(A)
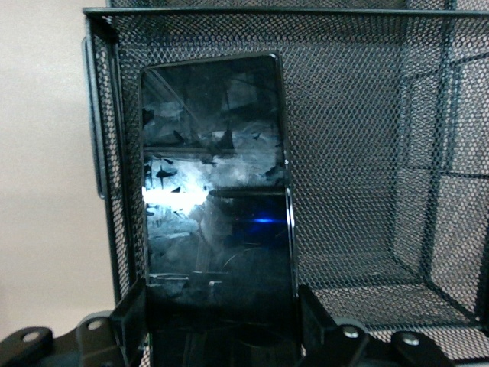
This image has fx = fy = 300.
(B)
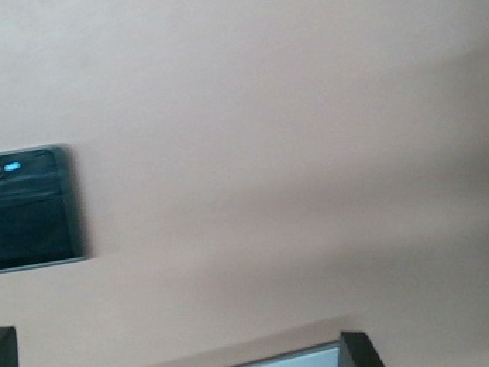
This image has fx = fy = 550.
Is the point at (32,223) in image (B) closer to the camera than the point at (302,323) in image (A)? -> No.
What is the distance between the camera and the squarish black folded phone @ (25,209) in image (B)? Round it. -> 38 cm.
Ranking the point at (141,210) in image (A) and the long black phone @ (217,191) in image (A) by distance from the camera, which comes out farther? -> The point at (141,210) in image (A).
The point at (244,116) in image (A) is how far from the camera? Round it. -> 14 cm.
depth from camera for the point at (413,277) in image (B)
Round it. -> 40 cm.
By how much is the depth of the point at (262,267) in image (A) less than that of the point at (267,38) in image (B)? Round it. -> 24 cm.
